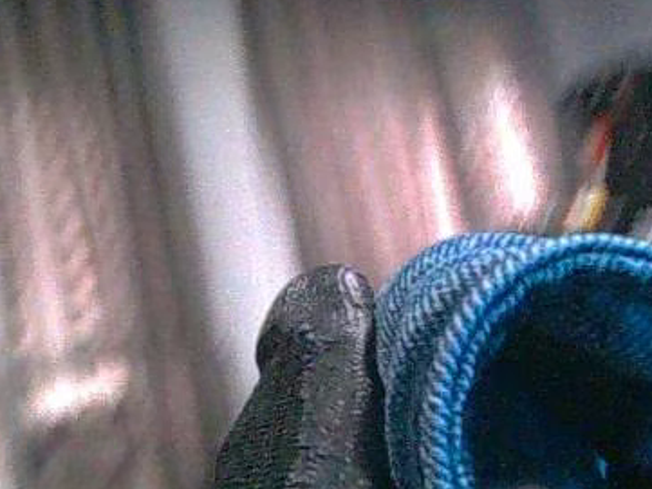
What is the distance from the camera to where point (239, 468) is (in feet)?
0.212

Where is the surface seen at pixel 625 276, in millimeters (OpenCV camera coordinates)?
(24, 3, 58)

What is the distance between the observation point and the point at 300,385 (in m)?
0.066

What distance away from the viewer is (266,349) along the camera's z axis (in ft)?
0.268

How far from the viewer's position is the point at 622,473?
0.224ft

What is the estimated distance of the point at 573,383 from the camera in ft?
0.210

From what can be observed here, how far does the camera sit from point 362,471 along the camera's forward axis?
0.058 meters

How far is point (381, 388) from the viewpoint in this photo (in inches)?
2.59

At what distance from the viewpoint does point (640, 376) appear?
62 mm

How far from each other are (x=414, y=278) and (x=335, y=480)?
2.1 cm

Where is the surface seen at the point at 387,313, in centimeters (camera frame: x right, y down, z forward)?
(0.6, 0.7, 7.3)

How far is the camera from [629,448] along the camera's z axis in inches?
2.63

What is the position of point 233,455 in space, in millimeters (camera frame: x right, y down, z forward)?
(-8, 20, 68)

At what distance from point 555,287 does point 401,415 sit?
16 millimetres
